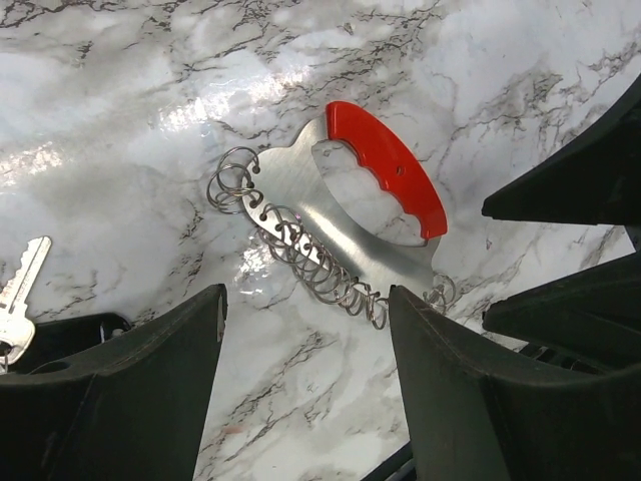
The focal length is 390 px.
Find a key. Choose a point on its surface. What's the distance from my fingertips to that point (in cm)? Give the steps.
Where the fingertips would meet: pixel (306, 294), depth ≈ 14.9 cm
Key: pixel (16, 328), depth ≈ 15.8 cm
Ahead = object depth − fingertip depth = 15.8 − 14.9 = 0.9 cm
Right of the fingertips ≈ -11.9 cm
Down from the fingertips ≈ 1.5 cm
Total distance = √(ahead² + right² + down²) = √(0.9² + (-11.9)² + 1.5²) = 12.0 cm
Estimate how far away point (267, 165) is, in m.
0.202
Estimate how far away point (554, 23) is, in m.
0.304
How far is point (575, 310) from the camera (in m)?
0.153
